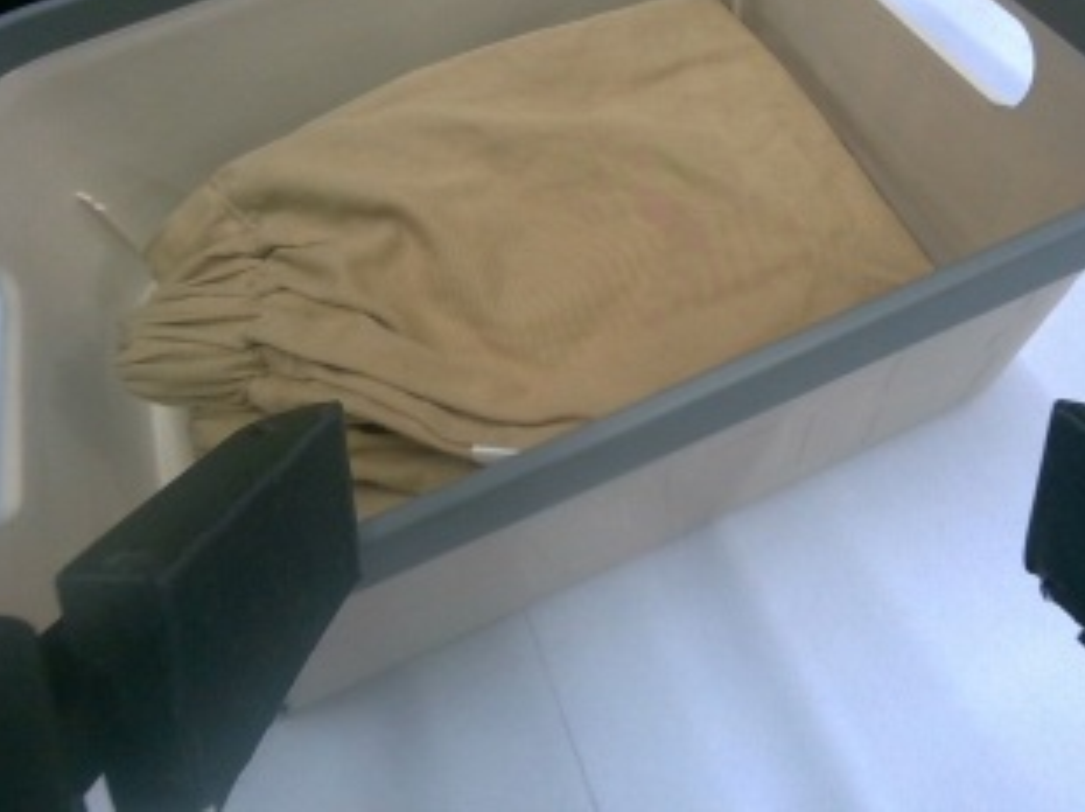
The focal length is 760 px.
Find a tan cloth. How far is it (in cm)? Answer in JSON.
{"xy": [582, 208], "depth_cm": 22.3}
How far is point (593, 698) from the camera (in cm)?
18.6
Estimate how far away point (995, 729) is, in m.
0.174
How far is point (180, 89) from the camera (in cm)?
22.8
